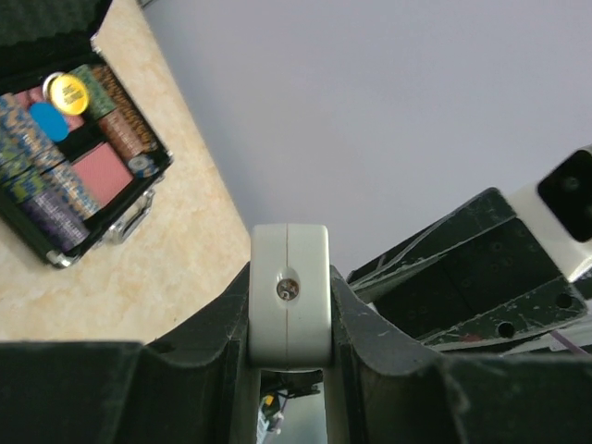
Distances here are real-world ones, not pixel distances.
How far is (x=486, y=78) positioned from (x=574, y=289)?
0.670 m

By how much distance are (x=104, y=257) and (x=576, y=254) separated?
1.661 feet

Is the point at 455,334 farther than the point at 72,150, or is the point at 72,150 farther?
the point at 72,150

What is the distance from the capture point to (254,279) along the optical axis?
0.095 m

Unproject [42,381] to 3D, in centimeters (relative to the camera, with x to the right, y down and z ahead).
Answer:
(-2.1, 1.3, 3.2)

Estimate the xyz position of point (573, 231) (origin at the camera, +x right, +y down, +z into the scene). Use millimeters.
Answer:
(155, 5, 224)

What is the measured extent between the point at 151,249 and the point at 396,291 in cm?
45.8

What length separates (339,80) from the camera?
827 mm

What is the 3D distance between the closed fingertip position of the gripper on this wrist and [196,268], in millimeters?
569

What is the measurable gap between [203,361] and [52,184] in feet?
1.508

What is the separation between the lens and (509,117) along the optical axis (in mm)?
765

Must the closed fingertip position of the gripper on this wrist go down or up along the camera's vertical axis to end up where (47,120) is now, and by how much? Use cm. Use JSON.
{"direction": "up", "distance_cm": 14.2}

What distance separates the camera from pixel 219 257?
0.766 m

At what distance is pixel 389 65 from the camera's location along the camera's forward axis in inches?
31.19

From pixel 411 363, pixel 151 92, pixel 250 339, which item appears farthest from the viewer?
pixel 151 92

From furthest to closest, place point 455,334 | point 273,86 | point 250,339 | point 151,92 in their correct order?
point 273,86, point 151,92, point 455,334, point 250,339

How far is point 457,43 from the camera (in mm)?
751

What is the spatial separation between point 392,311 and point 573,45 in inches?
28.75

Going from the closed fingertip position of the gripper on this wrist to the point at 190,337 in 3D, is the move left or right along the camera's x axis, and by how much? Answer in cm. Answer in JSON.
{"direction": "left", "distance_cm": 1.9}

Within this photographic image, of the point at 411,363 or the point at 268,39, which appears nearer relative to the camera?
the point at 411,363

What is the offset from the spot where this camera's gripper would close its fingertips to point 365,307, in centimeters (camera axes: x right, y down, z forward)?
(1.9, 0.2, -4.9)

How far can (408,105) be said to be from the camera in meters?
0.805

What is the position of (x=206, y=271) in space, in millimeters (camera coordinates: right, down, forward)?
(-160, 88, 712)

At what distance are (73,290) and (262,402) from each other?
41.0 centimetres

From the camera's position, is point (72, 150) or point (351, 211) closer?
point (72, 150)

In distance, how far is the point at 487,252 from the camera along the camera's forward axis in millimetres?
228

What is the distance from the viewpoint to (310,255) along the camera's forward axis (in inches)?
3.78
